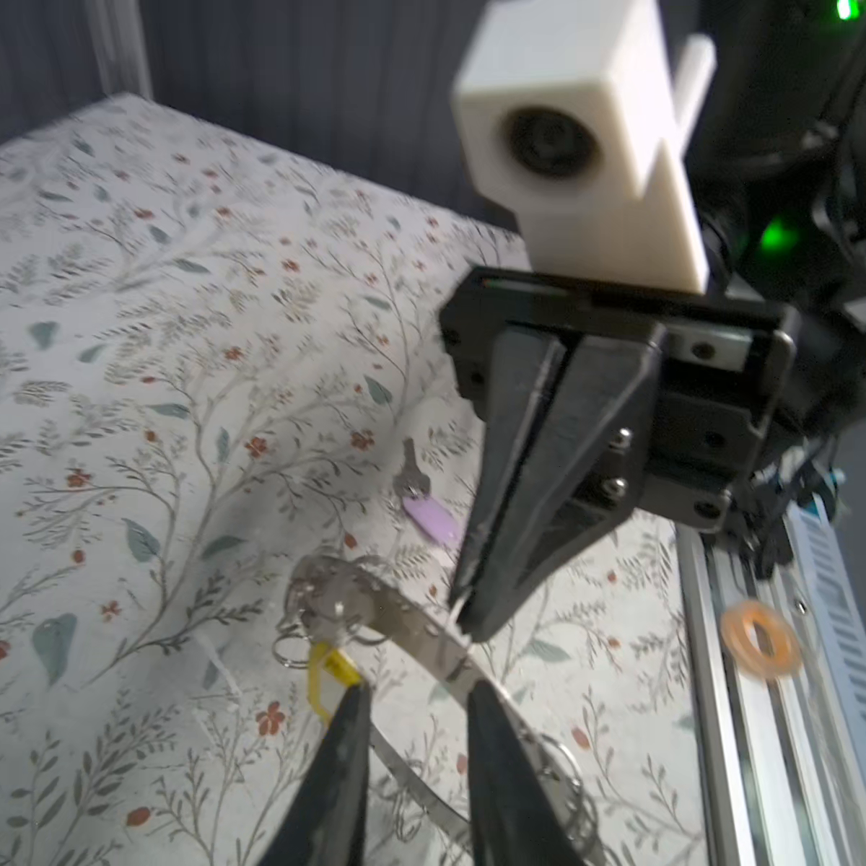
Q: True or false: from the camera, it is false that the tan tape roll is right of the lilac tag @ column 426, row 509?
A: false
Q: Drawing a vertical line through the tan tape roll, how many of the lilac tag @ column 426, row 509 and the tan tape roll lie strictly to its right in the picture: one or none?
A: none
